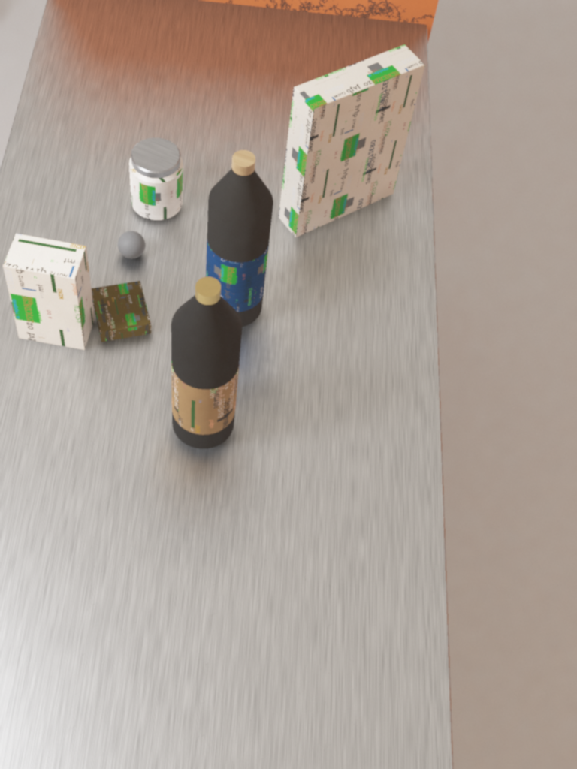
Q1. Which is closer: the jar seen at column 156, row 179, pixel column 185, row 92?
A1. The jar seen at column 156, row 179

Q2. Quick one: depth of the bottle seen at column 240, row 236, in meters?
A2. 1.4 m

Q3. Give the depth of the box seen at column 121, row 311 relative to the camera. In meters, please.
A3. 1.5 m

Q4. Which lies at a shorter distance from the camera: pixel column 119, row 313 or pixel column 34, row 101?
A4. Pixel column 119, row 313

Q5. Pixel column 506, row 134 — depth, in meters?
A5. 2.9 m

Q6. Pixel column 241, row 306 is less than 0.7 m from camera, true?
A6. No

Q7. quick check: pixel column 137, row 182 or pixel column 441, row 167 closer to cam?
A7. Pixel column 137, row 182

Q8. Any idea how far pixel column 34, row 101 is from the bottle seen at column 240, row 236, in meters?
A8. 0.6 m

